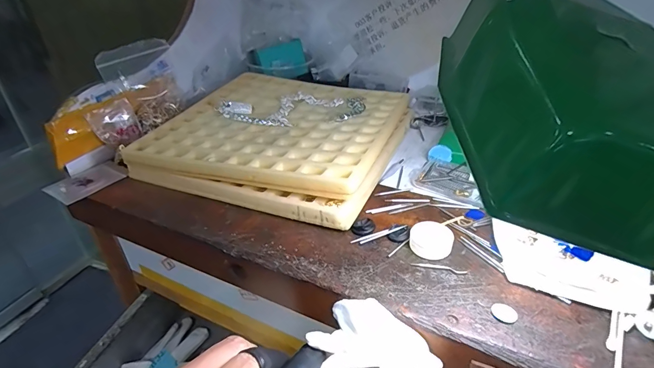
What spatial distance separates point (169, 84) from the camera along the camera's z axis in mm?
470

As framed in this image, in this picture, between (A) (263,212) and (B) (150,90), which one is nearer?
(A) (263,212)

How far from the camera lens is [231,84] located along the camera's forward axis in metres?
0.528

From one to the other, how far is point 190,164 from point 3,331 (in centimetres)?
155.7

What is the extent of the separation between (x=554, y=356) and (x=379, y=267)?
11.8cm

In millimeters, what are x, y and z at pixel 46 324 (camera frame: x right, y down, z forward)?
(-1059, 530, 1368)

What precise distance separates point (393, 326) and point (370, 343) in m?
0.019

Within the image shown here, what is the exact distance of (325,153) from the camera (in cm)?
35.1

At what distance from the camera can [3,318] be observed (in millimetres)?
1376

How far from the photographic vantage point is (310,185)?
1.021 ft

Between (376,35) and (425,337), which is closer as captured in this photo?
(425,337)

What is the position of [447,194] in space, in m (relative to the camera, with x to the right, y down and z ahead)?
(0.116, 0.010, 0.347)

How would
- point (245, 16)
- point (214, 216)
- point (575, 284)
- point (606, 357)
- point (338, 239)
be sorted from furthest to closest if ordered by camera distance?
point (245, 16)
point (214, 216)
point (338, 239)
point (575, 284)
point (606, 357)

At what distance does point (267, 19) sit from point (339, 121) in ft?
0.818

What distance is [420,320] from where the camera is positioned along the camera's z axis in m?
0.233

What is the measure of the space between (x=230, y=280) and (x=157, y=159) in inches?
6.06

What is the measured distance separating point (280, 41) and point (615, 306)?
51.8 centimetres

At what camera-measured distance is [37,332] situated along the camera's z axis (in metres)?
1.347

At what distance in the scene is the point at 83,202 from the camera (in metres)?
0.370

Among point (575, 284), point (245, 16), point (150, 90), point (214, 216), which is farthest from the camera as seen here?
point (245, 16)

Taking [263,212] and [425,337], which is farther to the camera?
[263,212]

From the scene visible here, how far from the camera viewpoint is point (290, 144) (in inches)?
14.91

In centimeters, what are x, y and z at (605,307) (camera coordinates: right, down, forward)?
(17.8, 7.9, 23.1)
